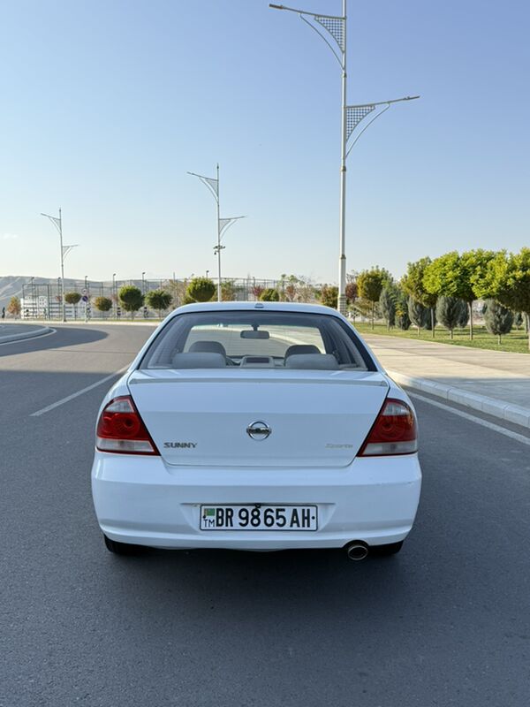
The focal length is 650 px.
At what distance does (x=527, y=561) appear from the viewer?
359cm

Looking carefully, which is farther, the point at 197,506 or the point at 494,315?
the point at 494,315

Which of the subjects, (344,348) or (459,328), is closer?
(344,348)

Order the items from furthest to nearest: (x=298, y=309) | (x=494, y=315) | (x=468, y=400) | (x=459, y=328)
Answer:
(x=459, y=328), (x=494, y=315), (x=468, y=400), (x=298, y=309)

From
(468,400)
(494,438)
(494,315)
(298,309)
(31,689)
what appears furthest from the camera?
(494,315)

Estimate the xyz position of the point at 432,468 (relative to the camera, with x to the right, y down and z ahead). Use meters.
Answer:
(1.45, 1.00, 5.62)

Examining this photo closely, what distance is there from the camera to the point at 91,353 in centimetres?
1925

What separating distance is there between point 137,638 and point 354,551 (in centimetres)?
103

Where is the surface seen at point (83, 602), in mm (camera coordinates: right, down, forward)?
(-866, 1186, 3086)

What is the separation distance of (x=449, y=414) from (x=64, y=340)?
21.9 m

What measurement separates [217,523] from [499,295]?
1986cm

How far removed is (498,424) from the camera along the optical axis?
7750mm

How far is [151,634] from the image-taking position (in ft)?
9.12

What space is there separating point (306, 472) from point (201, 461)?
0.48 meters

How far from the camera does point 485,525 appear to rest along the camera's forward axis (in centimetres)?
417

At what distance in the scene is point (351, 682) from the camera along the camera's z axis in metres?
2.42

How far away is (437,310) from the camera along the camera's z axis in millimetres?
32719

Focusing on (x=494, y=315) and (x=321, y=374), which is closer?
(x=321, y=374)

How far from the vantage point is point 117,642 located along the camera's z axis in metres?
2.71

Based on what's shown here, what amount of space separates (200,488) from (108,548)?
41.6 inches

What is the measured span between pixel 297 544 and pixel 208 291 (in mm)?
61389

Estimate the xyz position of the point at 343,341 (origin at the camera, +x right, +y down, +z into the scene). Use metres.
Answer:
(0.54, -0.08, 4.49)

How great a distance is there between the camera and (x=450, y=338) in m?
29.3
